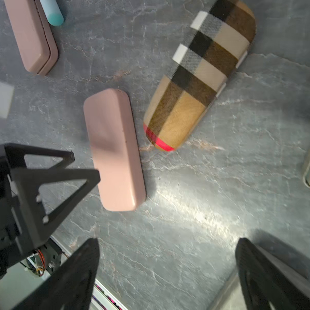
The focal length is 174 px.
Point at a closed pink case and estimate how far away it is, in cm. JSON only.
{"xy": [114, 150], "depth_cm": 24.1}
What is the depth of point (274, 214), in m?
0.190
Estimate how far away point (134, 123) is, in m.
0.259
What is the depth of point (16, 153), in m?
0.219
